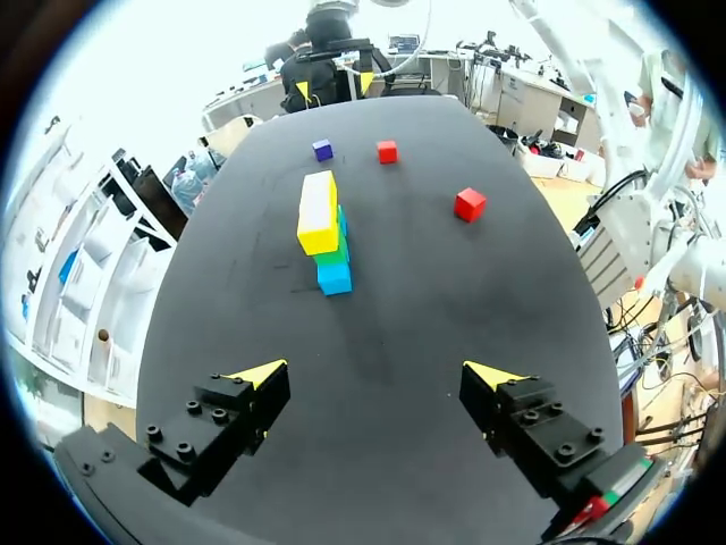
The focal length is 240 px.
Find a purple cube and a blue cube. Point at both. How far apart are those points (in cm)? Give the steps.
Purple cube: pixel (323, 150), depth ≈ 39.8 cm
Blue cube: pixel (334, 277), depth ≈ 24.0 cm
Gap across the image ≈ 24.5 cm
Depth gap = 39.8 - 24.0 = 15.8 cm
Straight-line distance = √(gap across the image² + depth gap²) = √(24.5² + 15.8²) = 29.2 cm
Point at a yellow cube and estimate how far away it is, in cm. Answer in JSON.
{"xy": [315, 221], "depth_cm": 19.8}
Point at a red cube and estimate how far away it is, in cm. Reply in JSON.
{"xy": [470, 204], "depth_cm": 27.5}
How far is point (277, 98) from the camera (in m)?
2.23
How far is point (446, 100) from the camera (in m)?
0.57
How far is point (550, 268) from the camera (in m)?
0.25
